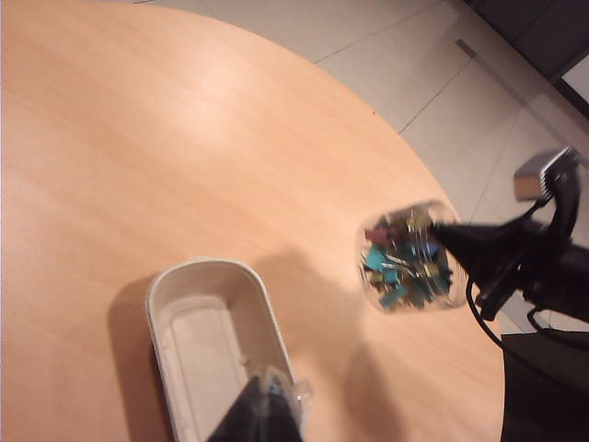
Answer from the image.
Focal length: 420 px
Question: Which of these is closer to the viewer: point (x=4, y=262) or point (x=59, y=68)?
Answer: Closer: point (x=4, y=262)

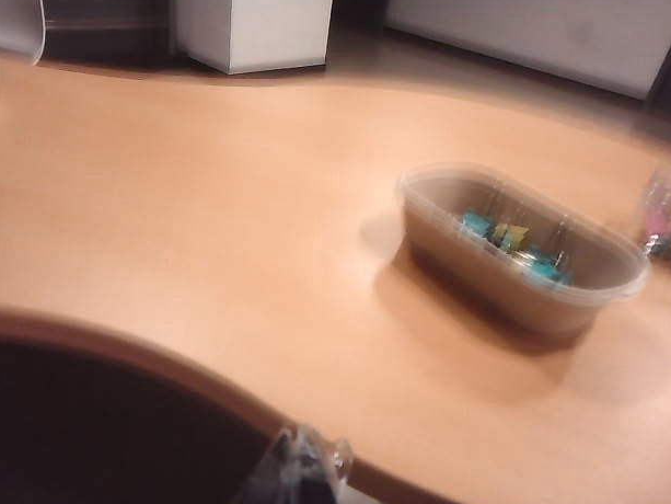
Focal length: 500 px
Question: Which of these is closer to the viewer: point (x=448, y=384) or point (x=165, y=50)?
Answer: Closer: point (x=448, y=384)

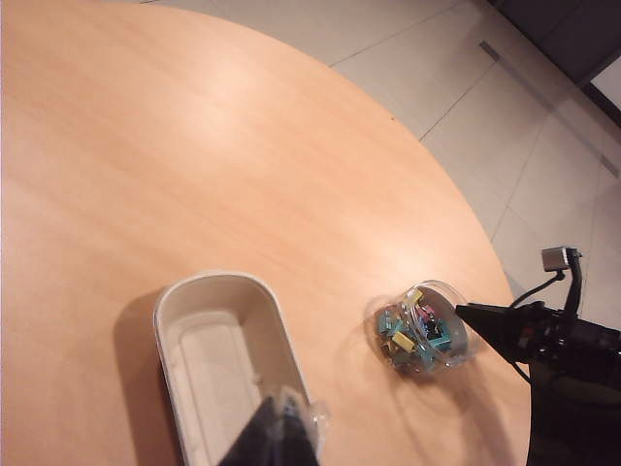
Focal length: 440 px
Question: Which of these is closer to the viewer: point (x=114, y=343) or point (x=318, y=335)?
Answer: Closer: point (x=114, y=343)

